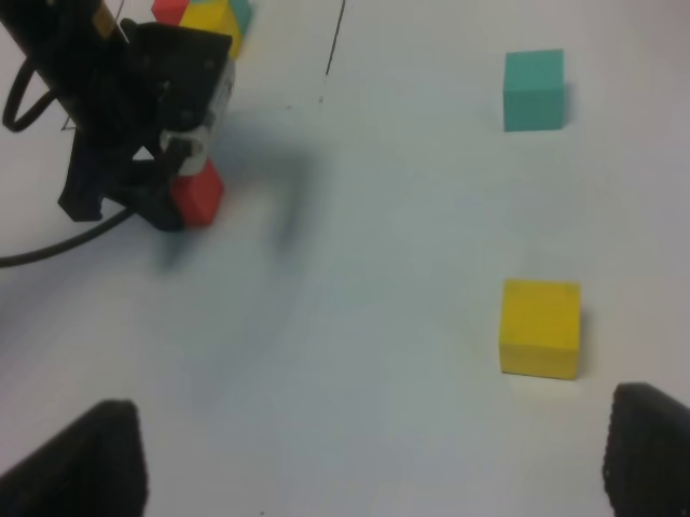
[request] Check if pixel (187, 498) is closer to camera than pixel (287, 27). (yes/no)
[reply] yes
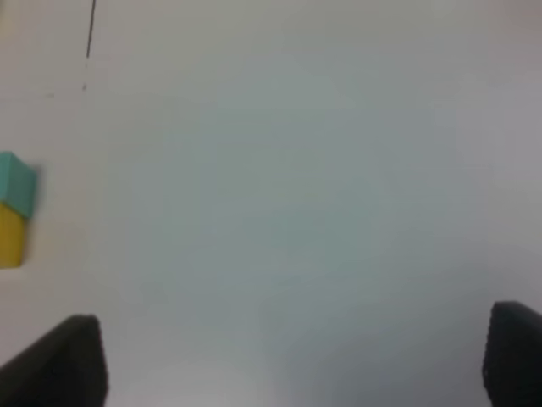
[request] Check if the teal cube located at (17, 181) is closer to camera than pixel (105, 53). (yes/no)
[reply] yes
